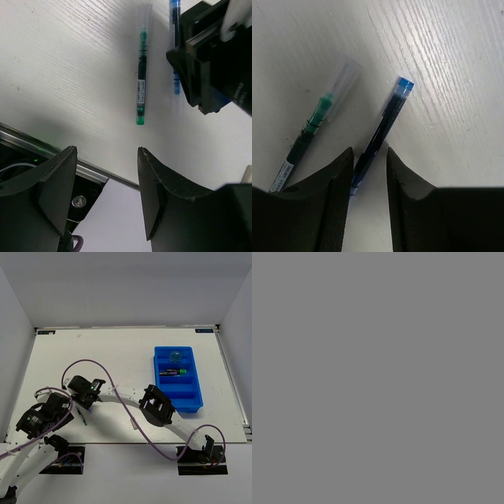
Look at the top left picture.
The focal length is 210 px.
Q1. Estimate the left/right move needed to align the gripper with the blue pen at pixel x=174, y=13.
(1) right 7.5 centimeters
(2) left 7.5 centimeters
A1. 1

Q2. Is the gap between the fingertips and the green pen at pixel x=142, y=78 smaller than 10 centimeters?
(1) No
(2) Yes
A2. 1

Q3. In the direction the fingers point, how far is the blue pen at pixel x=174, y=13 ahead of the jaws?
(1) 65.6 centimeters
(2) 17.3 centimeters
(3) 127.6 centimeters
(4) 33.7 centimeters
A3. 2

